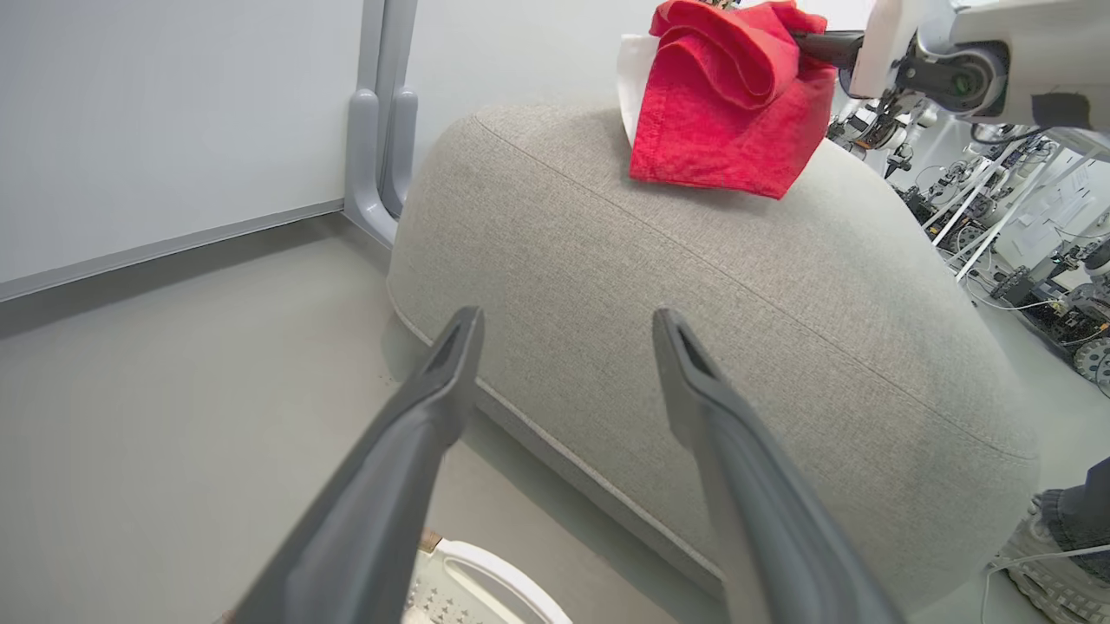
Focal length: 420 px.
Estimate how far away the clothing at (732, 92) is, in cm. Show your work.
Real size ≈ 13.8 cm
Opposite edges: (647, 81), (831, 106)
Apparent size = √((831 − 647)² + (106 − 81)²) = 186 px
Distance = focal length × real size / apparent size = 420 × 13.8 / 186 = 31.2 cm
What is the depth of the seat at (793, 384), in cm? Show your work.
Real size ≈ 50.9 cm
Opposite edges: (460, 119), (997, 547)
Apparent size = √((997 − 460)² + (547 − 119)²) = 687 px
Distance = focal length × real size / apparent size = 420 × 50.9 / 687 = 31.1 cm
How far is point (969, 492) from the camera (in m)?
0.25
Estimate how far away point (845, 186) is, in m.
0.47
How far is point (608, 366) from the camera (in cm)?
32.2
